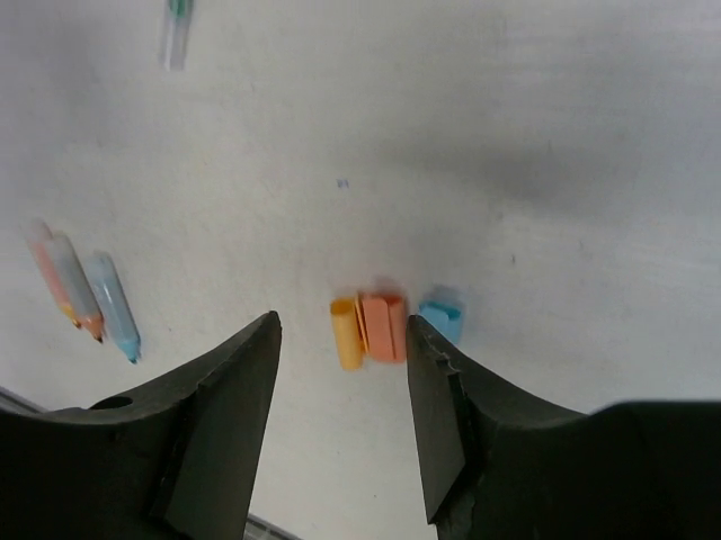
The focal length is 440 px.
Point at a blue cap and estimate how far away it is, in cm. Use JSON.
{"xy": [444, 315], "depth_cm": 22.6}
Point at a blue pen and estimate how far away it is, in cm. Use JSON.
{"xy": [121, 329], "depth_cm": 38.2}
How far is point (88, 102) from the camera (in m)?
0.299
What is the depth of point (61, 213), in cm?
36.8
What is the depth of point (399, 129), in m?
0.212
